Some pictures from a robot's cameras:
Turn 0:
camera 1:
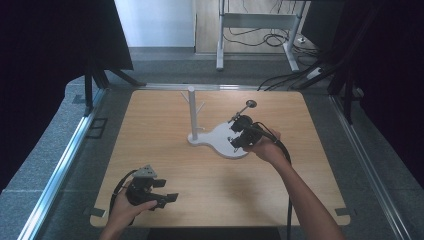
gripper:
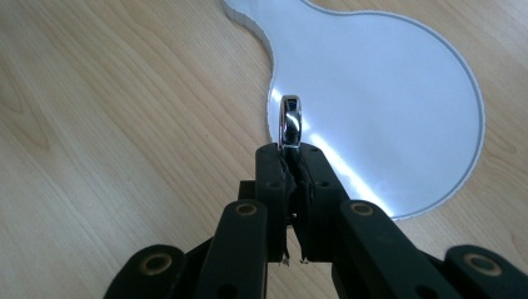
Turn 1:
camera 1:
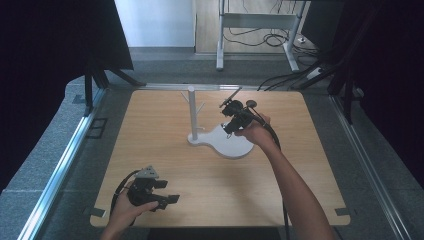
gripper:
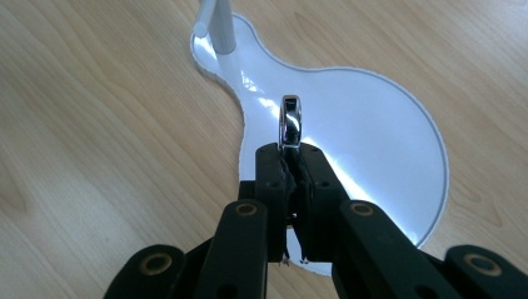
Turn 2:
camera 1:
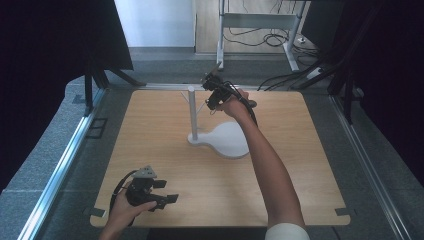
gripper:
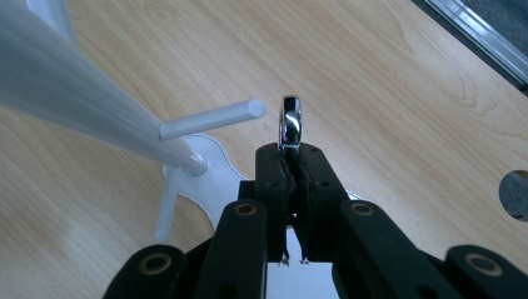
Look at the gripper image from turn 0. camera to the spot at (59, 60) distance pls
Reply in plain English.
That's 0.234 m.
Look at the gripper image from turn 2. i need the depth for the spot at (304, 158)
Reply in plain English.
The camera is 0.097 m from the spot at (304, 158).
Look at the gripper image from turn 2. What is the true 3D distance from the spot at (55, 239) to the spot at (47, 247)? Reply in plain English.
That's roughly 0.009 m.
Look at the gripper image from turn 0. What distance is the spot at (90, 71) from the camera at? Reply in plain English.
That's 0.232 m.
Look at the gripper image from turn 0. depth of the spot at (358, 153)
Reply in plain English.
I'd say 0.207 m.
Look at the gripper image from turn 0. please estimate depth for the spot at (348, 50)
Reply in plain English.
That's 0.222 m.
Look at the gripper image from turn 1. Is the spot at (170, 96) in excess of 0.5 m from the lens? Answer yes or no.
No
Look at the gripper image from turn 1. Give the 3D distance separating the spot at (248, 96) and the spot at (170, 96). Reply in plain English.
0.070 m
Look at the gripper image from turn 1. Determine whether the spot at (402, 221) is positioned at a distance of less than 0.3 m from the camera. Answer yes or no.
Yes
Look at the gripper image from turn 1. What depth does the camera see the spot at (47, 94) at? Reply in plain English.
0.240 m, roughly.
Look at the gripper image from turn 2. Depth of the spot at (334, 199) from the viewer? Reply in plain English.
Roughly 0.078 m from the viewpoint.
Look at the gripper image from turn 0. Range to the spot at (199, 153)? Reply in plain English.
It's roughly 0.220 m from the lens.
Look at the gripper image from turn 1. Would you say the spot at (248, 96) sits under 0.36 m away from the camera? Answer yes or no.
Yes
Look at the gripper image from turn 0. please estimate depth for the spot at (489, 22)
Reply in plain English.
Estimated at 0.237 m.
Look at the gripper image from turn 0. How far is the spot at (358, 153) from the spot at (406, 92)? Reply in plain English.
My estimate is 0.065 m.
